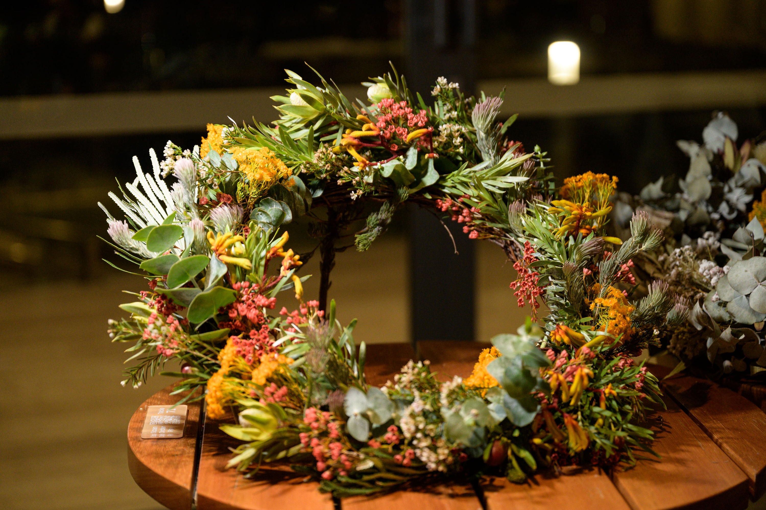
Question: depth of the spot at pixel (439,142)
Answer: 38.8 in

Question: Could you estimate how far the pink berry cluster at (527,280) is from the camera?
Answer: 36.1 in

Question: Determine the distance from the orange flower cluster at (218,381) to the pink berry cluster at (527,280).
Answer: 11.2 in

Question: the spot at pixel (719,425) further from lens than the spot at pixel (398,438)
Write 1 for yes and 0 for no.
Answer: 1

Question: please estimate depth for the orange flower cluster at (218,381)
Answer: 32.0 in

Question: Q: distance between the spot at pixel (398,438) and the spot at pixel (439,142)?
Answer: 12.3 in

